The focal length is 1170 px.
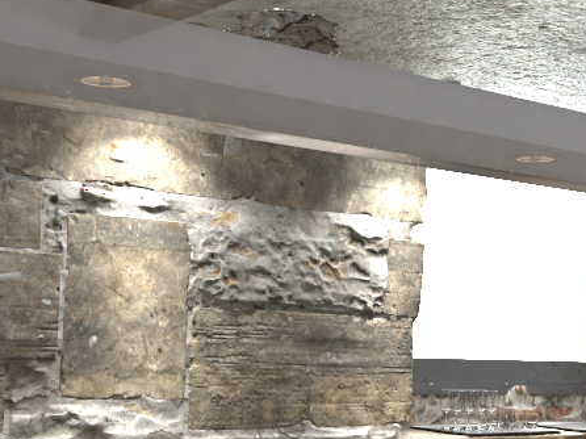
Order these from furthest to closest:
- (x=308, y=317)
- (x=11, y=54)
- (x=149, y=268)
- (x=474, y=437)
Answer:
1. (x=474, y=437)
2. (x=308, y=317)
3. (x=149, y=268)
4. (x=11, y=54)

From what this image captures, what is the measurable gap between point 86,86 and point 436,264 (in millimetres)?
3041

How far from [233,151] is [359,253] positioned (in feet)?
1.72

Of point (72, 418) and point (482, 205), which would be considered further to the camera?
point (482, 205)

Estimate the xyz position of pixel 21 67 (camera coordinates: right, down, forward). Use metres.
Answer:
(-0.29, -0.16, 1.26)

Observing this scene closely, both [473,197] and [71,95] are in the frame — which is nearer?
[71,95]

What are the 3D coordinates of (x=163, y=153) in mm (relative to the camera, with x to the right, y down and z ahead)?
(-345, -176, 3130)

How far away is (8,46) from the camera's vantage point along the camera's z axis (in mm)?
1258

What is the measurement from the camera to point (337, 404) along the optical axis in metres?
3.43

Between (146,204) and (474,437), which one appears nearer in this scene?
(146,204)

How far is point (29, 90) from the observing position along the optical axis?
1269mm

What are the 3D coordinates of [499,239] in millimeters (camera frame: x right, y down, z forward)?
(793, 78, 4445)

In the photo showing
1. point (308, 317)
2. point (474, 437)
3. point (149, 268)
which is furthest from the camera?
point (474, 437)

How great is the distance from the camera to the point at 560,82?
3434 mm

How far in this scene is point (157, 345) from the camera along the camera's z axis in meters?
3.08

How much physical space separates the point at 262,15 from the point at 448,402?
5.20 ft

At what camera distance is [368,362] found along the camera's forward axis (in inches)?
138

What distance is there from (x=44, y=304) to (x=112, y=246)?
242mm

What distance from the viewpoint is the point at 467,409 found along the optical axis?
3870 mm

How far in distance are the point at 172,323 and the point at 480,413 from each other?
1.30m

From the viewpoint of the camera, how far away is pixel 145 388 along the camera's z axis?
3.05 metres

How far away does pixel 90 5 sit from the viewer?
1.32 meters

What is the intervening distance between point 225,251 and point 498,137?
160 cm
